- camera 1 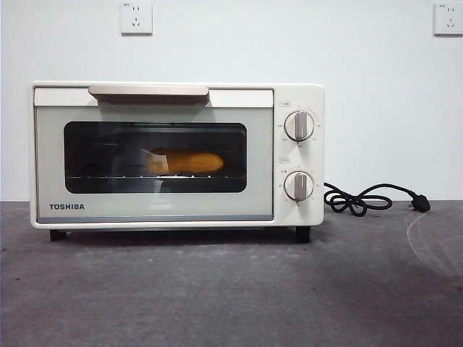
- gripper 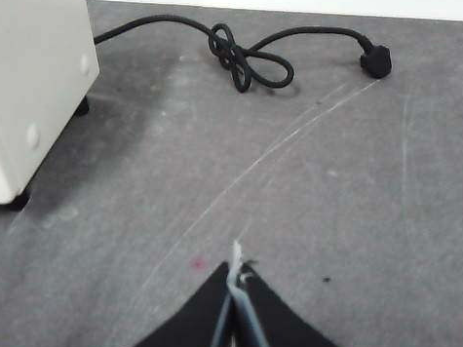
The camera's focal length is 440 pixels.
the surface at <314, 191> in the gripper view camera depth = 36.5 centimetres
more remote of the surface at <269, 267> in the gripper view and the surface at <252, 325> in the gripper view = the surface at <269, 267> in the gripper view
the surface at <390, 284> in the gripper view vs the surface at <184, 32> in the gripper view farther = the surface at <184, 32> in the gripper view
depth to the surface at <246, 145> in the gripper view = 41.5 centimetres
